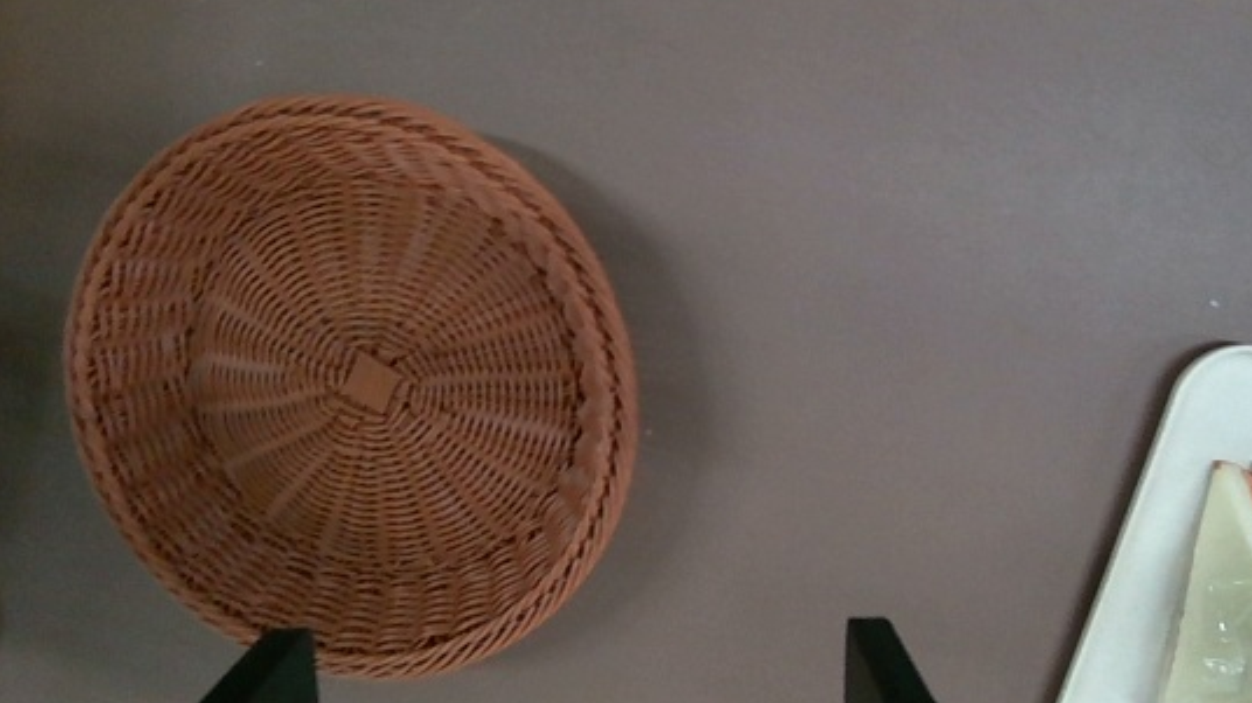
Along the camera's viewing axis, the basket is 0.478 m out.
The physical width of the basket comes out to 0.288 m.
